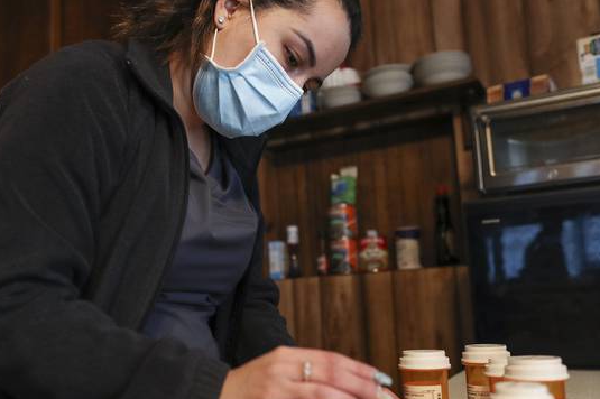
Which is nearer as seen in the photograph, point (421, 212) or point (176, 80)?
point (176, 80)

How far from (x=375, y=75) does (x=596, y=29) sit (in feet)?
2.65

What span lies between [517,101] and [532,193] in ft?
0.98

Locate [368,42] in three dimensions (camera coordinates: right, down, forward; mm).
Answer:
(304, -708, 2614)

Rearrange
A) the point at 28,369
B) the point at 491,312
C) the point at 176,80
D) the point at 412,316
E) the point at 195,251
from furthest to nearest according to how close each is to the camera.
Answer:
the point at 412,316 → the point at 491,312 → the point at 176,80 → the point at 195,251 → the point at 28,369

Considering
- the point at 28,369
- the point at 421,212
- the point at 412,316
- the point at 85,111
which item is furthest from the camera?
the point at 421,212

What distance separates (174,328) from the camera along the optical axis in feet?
2.51

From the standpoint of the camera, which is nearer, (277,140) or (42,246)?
(42,246)

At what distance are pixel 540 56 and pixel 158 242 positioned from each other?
6.61ft

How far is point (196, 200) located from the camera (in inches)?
32.5

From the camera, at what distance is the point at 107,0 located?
256 cm

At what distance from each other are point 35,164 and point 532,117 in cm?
167

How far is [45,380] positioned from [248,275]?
480 millimetres

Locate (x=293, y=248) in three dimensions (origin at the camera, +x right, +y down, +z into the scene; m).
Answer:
(-0.03, 0.22, 2.50)

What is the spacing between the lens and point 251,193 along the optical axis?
3.40ft

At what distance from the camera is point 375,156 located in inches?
99.6

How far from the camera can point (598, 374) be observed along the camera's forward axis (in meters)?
1.46

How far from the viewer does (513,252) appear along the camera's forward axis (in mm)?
1709

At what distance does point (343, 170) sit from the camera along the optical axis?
8.35 feet

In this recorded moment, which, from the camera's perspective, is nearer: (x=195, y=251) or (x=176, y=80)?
(x=195, y=251)

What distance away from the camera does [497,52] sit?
2.36 m

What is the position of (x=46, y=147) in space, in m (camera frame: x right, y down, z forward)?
(-0.27, -0.06, 0.59)

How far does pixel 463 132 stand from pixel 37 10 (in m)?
1.79
